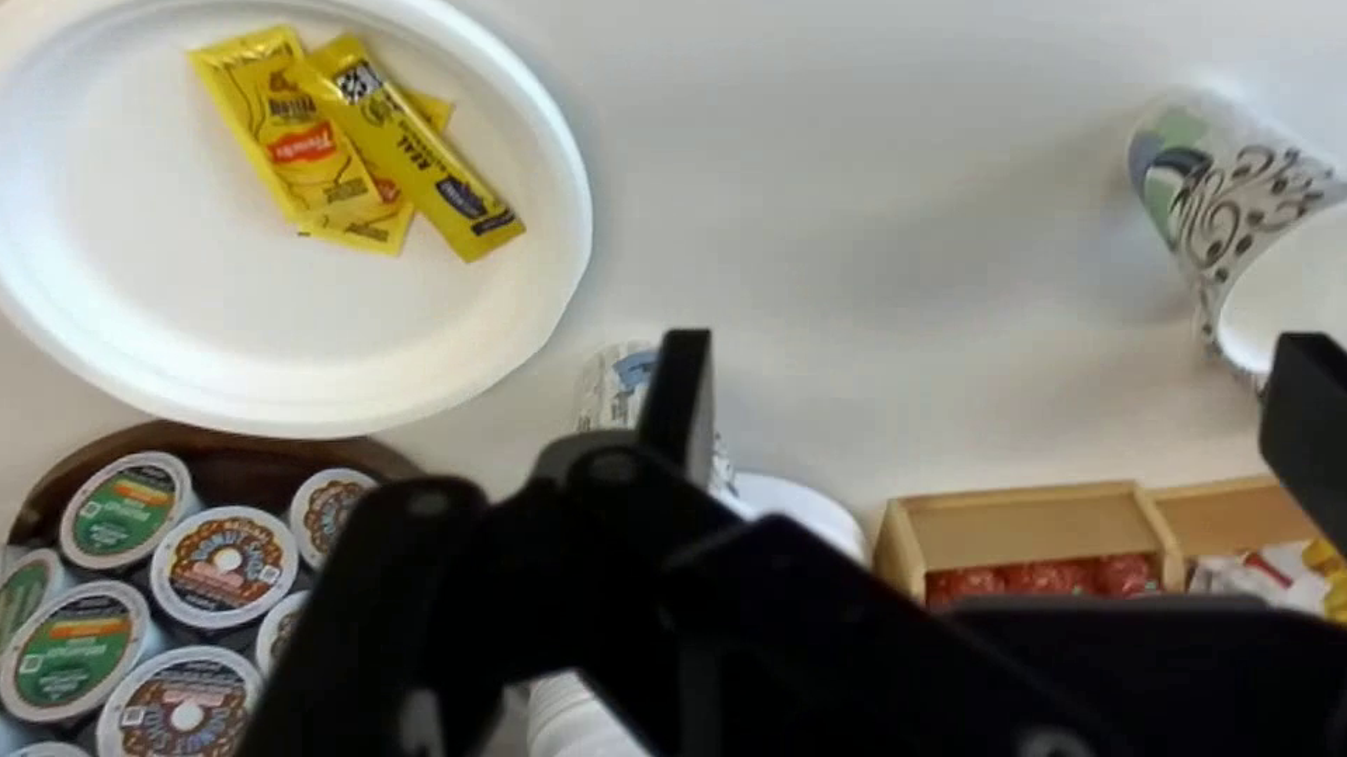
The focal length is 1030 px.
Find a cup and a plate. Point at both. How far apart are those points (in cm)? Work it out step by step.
Cup: pixel (1299, 246), depth ≈ 37.7 cm
Plate: pixel (257, 330), depth ≈ 43.8 cm
Offset in the image plane ≈ 41.4 cm
Depth offset = 43.8 - 37.7 = 6.1 cm
Straight-line distance = √(offset in the image plane² + depth offset²) = √(41.4² + 6.1²) = 41.8 cm
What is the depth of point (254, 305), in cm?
43.1
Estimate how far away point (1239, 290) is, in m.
0.38
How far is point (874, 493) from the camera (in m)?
0.60
